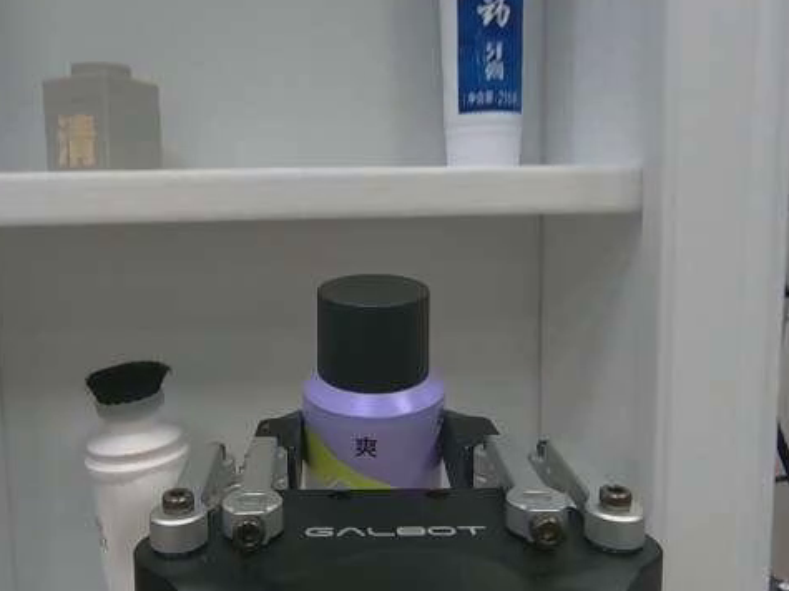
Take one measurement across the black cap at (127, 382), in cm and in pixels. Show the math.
Physical size ≈ 2.9 cm
Edge pixels: (92, 392), (167, 372)
Apparent size = sqrt((167 - 92)^2 + (392 - 372)^2) = 78 px
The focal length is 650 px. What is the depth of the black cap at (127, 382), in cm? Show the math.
Depth = focal length * physical size / apparent size = 650 * 2.9 / 78 = 24.2 cm
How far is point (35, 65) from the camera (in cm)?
29.3
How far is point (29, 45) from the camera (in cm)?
29.1
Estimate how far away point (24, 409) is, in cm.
30.7
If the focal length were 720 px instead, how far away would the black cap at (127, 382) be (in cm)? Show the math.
Depth = focal length * physical size / apparent size = 720 * 2.9 / 78 = 26.8 cm
